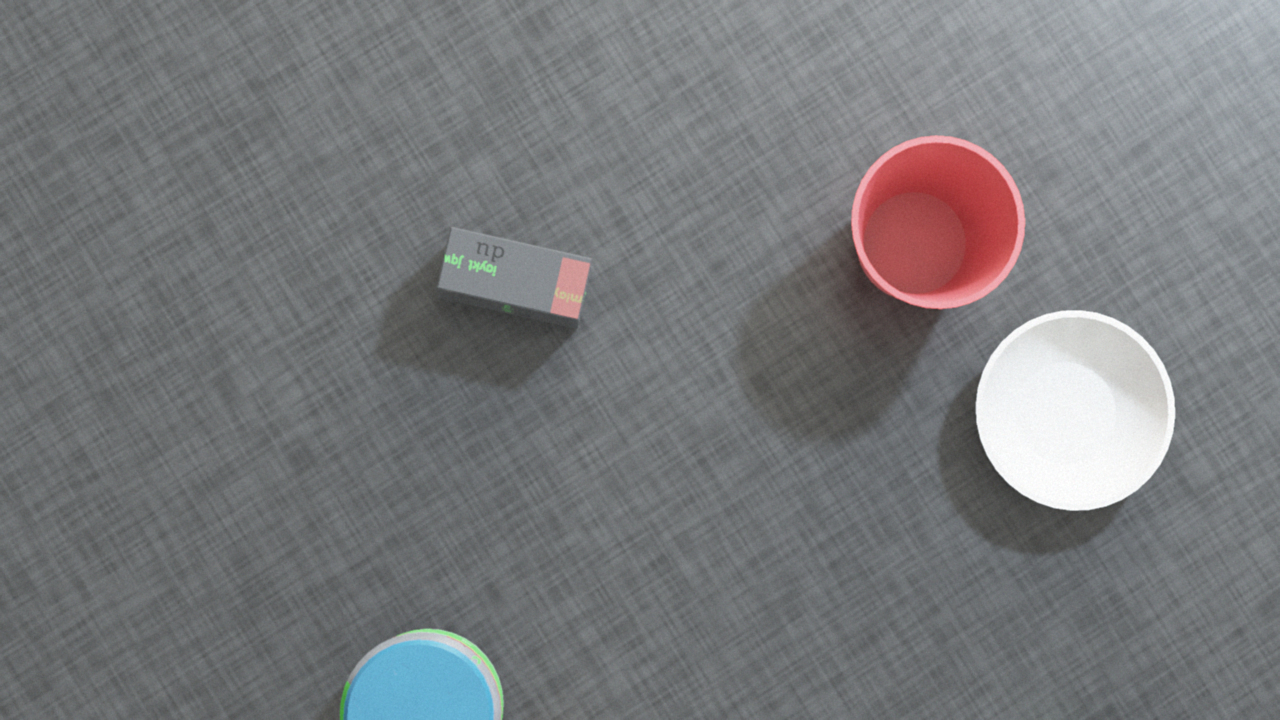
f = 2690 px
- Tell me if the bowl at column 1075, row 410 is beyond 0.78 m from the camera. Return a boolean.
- True
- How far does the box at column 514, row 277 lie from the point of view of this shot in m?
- The box at column 514, row 277 sits about 1.3 m away.
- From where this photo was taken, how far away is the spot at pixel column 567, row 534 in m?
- The depth is 1.4 m.
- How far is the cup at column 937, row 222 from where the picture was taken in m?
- 1.4 m, roughly.
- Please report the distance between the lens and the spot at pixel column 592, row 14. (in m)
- Approximately 1.4 m.
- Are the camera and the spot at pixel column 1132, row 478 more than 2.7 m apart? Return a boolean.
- False
